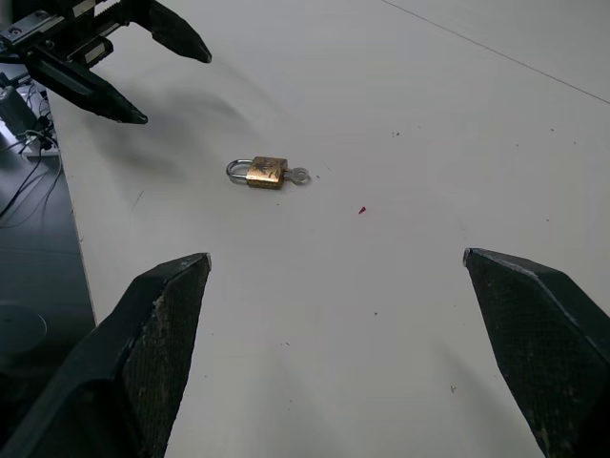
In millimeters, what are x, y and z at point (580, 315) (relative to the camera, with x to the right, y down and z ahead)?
(49, 15, 64)

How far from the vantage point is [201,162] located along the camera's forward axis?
27.0 centimetres

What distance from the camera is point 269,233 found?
0.225 metres

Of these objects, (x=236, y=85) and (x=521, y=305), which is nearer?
(x=521, y=305)

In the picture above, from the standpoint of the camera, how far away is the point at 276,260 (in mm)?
211

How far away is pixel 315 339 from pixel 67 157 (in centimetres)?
23.4

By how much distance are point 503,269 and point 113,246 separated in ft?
0.699

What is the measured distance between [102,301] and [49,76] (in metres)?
0.138

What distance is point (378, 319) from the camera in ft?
0.594

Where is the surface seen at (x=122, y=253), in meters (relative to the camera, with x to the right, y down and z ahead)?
(-0.106, 0.015, 0.223)

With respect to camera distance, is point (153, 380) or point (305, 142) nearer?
point (153, 380)

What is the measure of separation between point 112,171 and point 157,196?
48mm

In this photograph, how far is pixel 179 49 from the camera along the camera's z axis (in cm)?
27.6

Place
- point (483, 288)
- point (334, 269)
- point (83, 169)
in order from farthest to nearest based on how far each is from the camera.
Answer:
point (83, 169)
point (334, 269)
point (483, 288)

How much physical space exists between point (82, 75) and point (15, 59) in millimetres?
46

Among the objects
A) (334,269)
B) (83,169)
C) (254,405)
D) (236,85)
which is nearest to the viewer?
(254,405)

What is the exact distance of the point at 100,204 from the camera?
249 millimetres

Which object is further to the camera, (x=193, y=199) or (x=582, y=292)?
(x=193, y=199)

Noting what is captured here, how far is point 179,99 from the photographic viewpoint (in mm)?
325

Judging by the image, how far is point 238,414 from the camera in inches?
6.13

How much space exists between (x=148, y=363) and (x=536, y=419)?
0.241 feet

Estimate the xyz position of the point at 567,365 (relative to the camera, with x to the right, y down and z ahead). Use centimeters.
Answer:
(4.5, 2.3, 6.3)

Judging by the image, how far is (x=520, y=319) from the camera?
0.251ft
